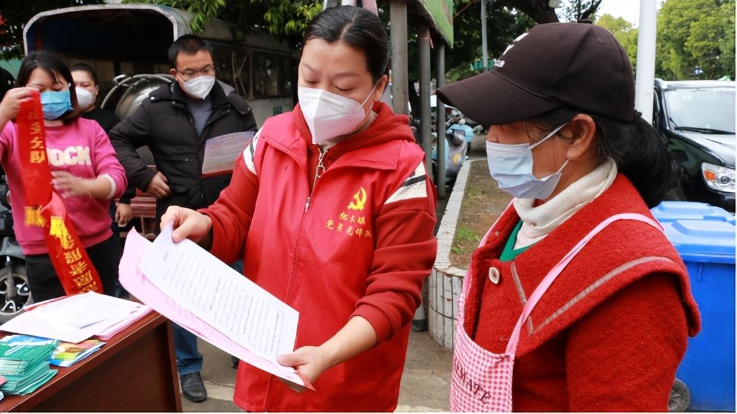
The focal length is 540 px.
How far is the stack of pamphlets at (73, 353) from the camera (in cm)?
153.6
